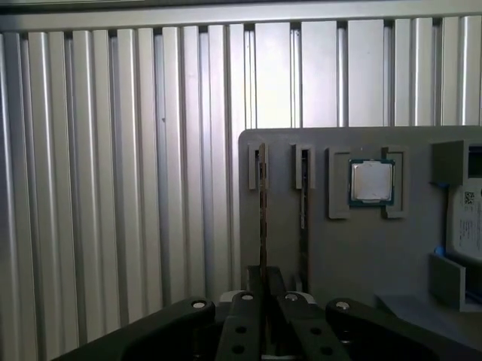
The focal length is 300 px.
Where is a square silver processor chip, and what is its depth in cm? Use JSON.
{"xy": [372, 176], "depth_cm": 23.5}
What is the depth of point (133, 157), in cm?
26.0
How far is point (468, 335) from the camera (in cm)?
25.2
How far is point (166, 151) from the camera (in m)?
0.260
